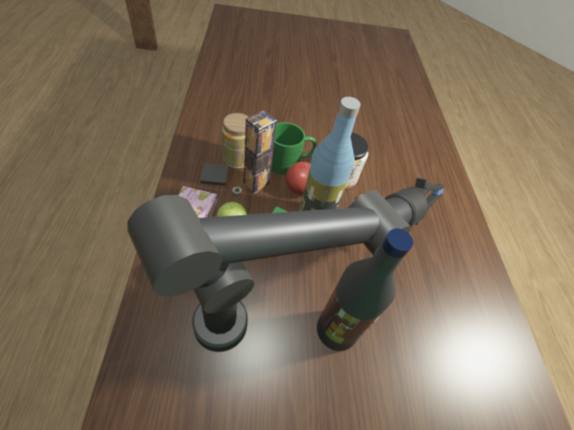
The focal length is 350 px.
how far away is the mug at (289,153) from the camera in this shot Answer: 31.0 inches.
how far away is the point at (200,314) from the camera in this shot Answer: 22.9 inches.
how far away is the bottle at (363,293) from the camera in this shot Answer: 17.8 inches.
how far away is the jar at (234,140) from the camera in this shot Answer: 30.0 inches.
